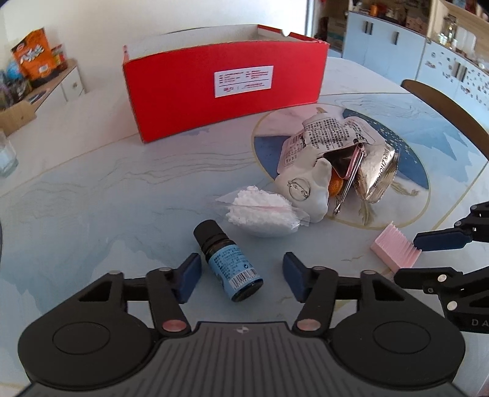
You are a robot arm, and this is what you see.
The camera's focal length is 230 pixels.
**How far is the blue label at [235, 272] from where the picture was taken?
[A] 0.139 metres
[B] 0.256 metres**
[A] 0.139 metres

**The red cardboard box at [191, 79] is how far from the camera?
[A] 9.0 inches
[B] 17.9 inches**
[A] 9.0 inches

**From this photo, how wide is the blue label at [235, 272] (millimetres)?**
23 millimetres

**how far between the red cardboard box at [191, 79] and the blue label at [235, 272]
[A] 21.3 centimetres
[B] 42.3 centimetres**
[A] 21.3 centimetres

